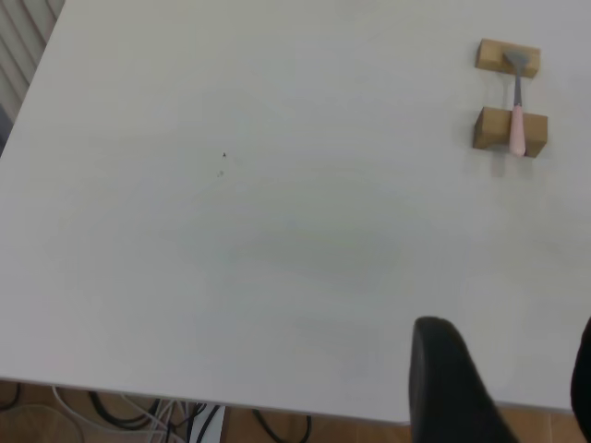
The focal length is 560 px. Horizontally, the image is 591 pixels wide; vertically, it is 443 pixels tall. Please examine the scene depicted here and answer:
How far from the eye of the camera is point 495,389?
0.465 metres

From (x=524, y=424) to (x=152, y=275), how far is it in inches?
38.68

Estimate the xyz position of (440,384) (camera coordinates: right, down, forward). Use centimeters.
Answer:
(2.3, 2.6, 9.5)

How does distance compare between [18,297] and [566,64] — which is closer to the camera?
[18,297]

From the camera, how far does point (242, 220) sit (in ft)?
1.738

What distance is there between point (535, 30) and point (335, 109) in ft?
0.798

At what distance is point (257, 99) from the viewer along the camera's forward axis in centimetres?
58.8

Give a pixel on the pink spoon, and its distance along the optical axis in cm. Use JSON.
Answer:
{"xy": [517, 127], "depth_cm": 52.6}

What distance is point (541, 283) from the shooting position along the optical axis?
503 millimetres

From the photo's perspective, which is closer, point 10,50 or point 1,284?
point 1,284

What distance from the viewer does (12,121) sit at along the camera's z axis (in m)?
0.640

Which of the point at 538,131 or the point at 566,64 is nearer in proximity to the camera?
the point at 538,131

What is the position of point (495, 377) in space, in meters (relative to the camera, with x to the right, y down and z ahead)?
(0.159, 0.124, 0.469)

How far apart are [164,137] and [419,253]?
275mm

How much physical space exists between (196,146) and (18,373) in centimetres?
25.7

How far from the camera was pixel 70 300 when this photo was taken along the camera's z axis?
0.497 meters

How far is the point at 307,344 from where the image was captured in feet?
1.577

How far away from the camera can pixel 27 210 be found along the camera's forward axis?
0.534m
